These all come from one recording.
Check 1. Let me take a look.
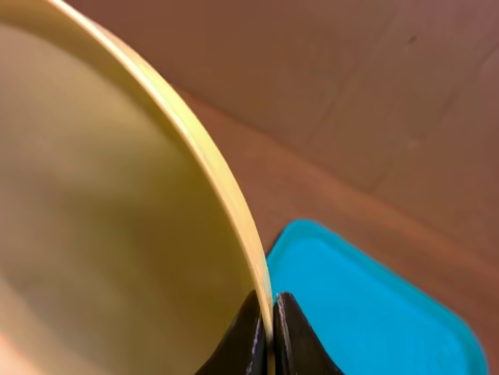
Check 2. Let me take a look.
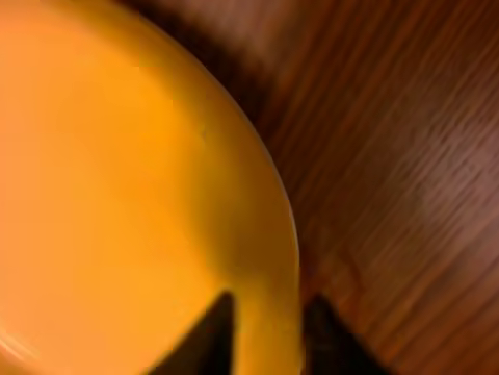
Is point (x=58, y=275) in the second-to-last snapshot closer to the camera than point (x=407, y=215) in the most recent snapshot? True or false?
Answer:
False
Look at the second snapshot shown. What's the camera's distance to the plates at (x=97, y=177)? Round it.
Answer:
Approximately 5 inches
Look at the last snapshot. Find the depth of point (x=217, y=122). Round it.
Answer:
Approximately 4 inches
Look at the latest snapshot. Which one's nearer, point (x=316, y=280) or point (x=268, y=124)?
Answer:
Point (x=268, y=124)
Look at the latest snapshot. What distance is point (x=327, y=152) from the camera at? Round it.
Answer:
Approximately 5 inches
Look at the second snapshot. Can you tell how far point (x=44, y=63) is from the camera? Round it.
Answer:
Approximately 4 inches
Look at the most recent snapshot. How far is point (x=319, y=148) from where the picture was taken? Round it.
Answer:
Approximately 5 inches
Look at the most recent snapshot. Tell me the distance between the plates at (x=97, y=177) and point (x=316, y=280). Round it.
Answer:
Approximately 4 inches
